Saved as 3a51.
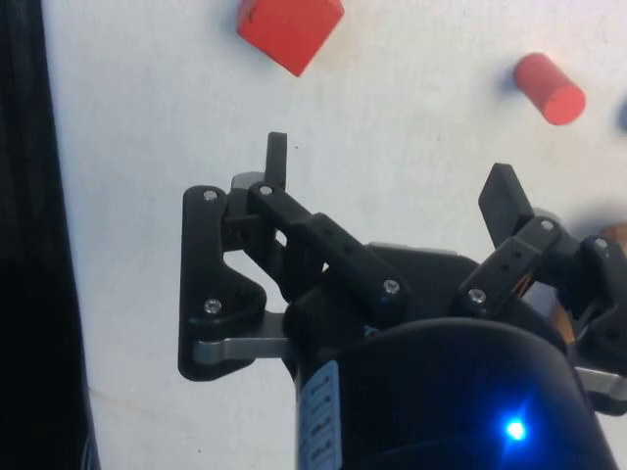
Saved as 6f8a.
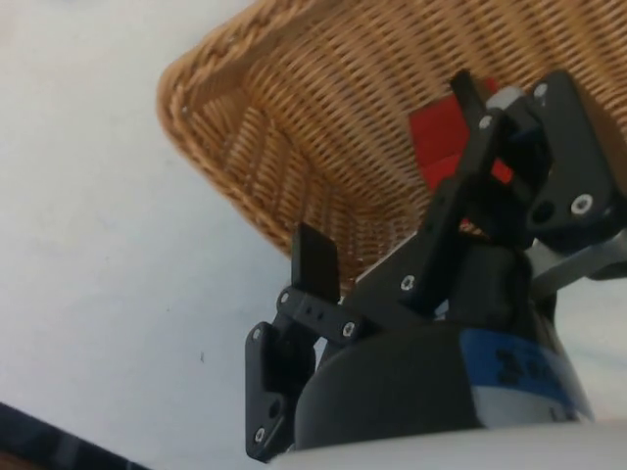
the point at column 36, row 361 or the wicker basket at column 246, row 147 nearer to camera the wicker basket at column 246, row 147
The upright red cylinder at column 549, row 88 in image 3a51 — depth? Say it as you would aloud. forty-one centimetres
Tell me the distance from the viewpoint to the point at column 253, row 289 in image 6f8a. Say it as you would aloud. forty-eight centimetres
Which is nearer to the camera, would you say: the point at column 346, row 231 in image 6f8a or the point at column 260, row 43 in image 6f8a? the point at column 260, row 43 in image 6f8a
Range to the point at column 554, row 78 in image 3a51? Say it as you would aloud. forty-one centimetres
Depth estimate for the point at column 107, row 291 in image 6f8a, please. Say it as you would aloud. forty-nine centimetres
